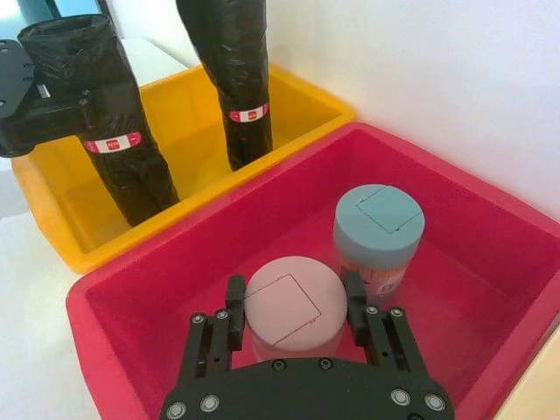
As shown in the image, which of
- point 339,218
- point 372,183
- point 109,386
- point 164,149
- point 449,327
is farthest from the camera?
point 164,149

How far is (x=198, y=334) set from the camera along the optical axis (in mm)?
132

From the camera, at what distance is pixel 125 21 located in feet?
2.084

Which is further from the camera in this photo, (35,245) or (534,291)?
(35,245)

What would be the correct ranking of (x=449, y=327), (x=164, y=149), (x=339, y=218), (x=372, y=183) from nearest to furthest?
(x=339, y=218), (x=449, y=327), (x=372, y=183), (x=164, y=149)

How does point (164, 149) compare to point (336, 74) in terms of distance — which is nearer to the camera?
point (336, 74)

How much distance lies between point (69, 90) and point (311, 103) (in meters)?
0.198

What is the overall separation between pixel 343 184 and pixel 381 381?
0.224 m

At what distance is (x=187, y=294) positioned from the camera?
24.4 cm

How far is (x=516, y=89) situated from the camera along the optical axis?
0.656 ft

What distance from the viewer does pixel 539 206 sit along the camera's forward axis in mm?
221

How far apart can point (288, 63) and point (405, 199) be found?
21.2cm

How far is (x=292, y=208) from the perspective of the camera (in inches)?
10.87

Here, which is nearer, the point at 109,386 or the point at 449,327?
the point at 109,386

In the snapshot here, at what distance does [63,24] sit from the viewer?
0.656 ft

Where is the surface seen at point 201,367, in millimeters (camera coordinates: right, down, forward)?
(-28, 55, 120)

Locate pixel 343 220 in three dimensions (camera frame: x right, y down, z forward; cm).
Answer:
(3.5, 0.6, 19.3)

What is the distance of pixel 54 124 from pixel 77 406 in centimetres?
17.1

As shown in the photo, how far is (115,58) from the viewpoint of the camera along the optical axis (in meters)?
0.205

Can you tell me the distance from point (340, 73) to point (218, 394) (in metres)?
0.274

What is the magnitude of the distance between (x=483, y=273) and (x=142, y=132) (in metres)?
0.265

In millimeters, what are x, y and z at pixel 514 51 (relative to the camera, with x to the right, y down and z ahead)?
(131, -89, 191)

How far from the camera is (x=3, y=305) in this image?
0.258 meters
